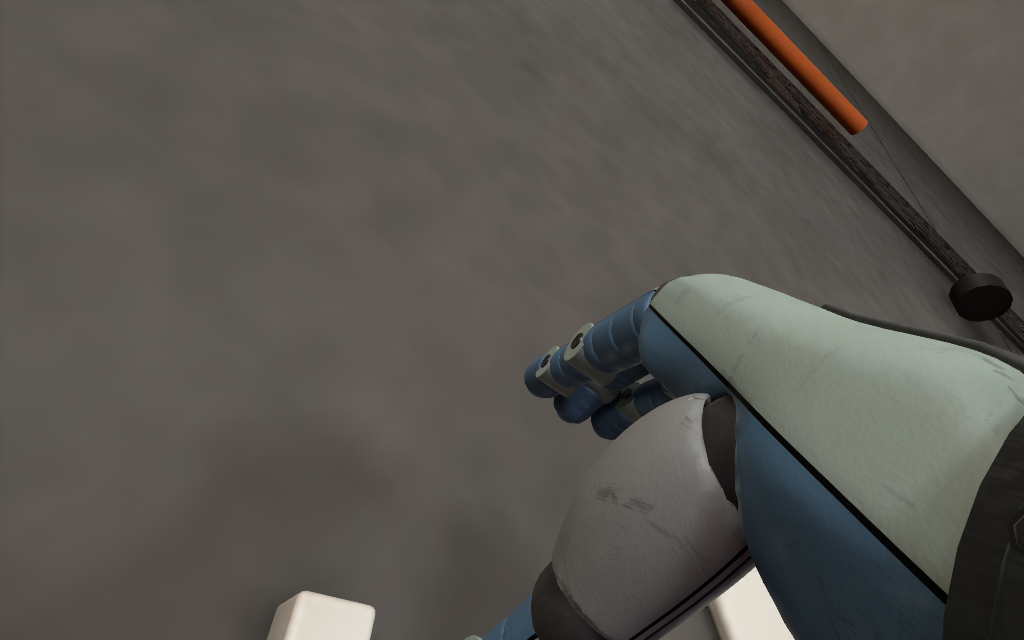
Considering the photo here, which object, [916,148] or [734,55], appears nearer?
[734,55]

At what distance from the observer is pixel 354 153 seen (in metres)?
0.374

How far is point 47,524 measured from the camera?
0.595 feet

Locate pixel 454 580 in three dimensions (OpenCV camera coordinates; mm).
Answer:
(-27, 123, 253)

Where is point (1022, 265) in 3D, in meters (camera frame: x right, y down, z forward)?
(4.697, -0.501, 4.929)

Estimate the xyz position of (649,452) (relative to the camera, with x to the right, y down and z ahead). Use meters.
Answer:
(0.019, 0.019, 0.076)

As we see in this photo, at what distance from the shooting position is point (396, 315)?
1.044 feet

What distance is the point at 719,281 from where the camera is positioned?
0.340 feet

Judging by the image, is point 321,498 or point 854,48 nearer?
point 321,498

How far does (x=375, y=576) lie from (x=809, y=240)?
3.212 ft

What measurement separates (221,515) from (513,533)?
5.57 inches

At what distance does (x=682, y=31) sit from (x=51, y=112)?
4.588 ft

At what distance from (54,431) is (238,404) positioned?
0.062 m

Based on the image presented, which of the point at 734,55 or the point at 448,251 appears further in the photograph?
the point at 734,55

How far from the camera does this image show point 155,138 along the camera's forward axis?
28.7 centimetres

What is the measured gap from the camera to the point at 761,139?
1193 mm

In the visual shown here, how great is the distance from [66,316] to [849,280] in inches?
43.55

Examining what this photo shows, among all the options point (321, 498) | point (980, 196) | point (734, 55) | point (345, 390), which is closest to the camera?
point (321, 498)

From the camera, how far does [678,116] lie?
902 mm

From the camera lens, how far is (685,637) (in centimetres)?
31.5

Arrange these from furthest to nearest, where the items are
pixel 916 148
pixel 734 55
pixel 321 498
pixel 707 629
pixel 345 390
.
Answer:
pixel 916 148 > pixel 734 55 > pixel 707 629 > pixel 345 390 > pixel 321 498

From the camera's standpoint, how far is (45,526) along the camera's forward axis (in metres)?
0.181

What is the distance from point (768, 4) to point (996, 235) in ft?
11.186
